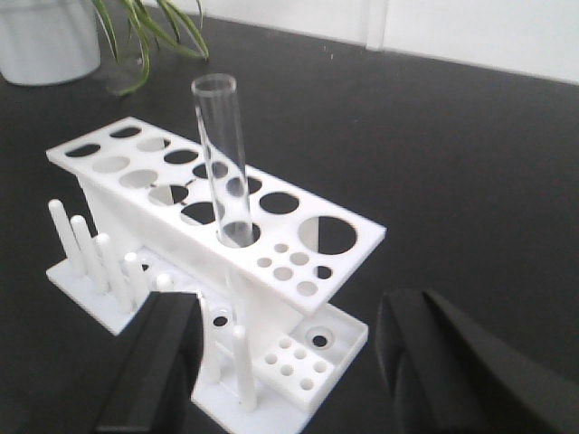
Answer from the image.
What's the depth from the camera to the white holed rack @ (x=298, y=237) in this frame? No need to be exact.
About 24 centimetres.
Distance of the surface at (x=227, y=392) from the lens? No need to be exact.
About 26 centimetres.
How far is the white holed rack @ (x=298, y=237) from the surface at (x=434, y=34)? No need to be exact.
About 61 centimetres.
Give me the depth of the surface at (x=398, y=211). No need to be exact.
About 41 centimetres.
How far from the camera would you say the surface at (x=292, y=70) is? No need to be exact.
About 72 centimetres.
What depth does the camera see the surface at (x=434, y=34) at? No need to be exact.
About 72 centimetres.
